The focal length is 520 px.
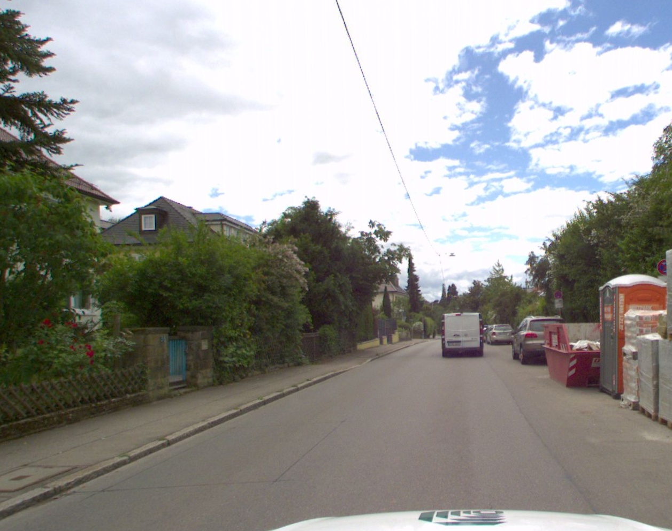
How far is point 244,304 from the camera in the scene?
14394 mm

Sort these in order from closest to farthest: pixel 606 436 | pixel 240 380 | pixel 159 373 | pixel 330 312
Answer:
1. pixel 606 436
2. pixel 159 373
3. pixel 240 380
4. pixel 330 312

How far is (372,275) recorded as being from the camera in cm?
2986

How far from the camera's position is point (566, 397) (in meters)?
9.02

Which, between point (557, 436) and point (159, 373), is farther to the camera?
point (159, 373)

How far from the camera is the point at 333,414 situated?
8.82 metres

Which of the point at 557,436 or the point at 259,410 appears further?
the point at 259,410

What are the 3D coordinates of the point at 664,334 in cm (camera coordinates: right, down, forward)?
(458, 93, 641)

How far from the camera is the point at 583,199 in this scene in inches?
677

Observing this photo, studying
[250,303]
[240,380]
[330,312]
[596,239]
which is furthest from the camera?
[330,312]

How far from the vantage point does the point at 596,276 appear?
18.5 metres

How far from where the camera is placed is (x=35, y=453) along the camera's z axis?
273 inches

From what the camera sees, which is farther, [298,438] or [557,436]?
[298,438]

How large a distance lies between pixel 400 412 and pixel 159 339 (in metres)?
5.28

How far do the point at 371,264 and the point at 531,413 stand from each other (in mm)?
21309

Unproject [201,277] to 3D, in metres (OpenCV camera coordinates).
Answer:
(-2.91, 0.31, 13.00)

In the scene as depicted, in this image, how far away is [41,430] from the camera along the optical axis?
27.0ft

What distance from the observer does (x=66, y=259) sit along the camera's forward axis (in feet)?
34.8

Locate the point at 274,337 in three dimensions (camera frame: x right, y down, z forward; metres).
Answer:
(-1.78, 2.30, 17.30)

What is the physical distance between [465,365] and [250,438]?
1130 cm

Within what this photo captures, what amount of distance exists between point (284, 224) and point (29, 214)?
17.0m

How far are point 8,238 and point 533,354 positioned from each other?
1379cm

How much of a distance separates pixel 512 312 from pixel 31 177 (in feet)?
164
